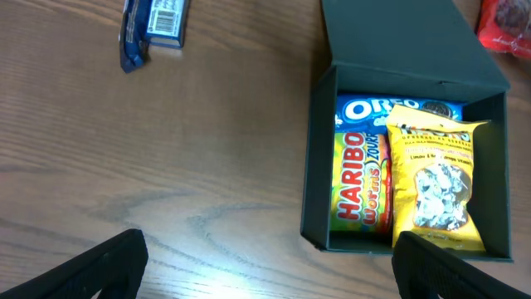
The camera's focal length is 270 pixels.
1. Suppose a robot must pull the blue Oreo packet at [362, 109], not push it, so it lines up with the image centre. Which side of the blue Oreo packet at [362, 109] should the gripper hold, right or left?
Left.
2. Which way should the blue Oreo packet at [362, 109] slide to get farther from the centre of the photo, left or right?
Right.
